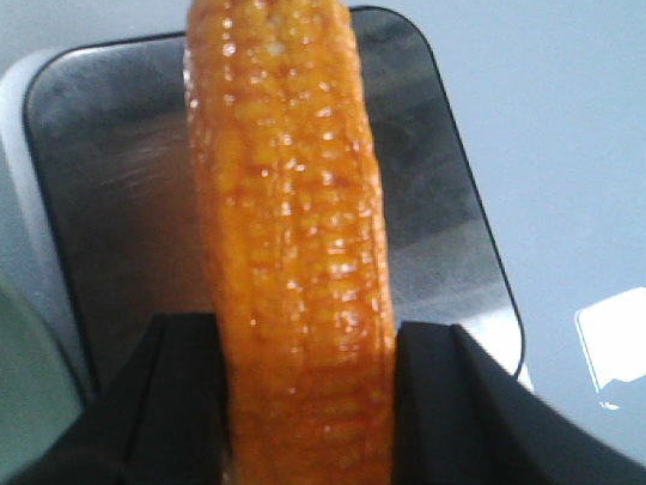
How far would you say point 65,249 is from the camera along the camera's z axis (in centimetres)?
15.3

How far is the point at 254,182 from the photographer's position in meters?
0.095

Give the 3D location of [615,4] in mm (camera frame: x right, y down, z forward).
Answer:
(153, -125, 311)

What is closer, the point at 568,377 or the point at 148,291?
the point at 148,291

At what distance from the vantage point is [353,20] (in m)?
0.201

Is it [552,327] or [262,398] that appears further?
[552,327]

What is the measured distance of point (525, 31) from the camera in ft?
0.929

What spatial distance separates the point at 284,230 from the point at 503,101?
0.207m

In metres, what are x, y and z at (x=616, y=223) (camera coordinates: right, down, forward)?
(0.140, -0.009, 0.286)

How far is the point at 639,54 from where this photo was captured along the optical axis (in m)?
0.312

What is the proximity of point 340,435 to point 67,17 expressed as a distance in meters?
0.175

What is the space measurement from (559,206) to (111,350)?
20.8 centimetres

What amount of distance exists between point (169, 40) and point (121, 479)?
138 mm

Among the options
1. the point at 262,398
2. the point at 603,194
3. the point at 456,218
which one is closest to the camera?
the point at 262,398

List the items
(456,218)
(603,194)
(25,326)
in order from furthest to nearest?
(603,194), (456,218), (25,326)

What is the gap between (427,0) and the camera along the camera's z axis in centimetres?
26.4

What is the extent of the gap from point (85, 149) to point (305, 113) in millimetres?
87

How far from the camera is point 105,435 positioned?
0.264ft

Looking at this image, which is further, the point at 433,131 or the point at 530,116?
the point at 530,116

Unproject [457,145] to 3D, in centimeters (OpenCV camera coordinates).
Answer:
(4.8, -3.5, 21.0)

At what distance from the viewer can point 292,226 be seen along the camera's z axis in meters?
0.096

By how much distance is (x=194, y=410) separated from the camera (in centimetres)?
8.6

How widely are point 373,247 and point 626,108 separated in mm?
256
